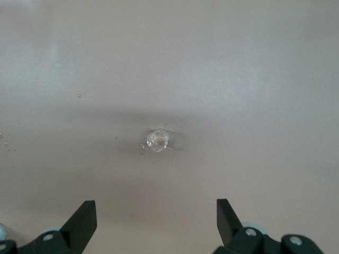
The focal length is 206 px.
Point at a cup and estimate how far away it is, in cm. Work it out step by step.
Pixel: (158, 140)
Edge pixels: (149, 146), (167, 135)
Apparent size = √((167 − 149)² + (146 − 135)²) = 21 px
True size ≈ 5.9 cm
Depth = focal length × true size ÷ apparent size = 206 × 5.9 ÷ 21 = 57.9 cm
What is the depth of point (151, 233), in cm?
60.8
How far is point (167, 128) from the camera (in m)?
0.559
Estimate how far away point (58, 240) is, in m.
0.100
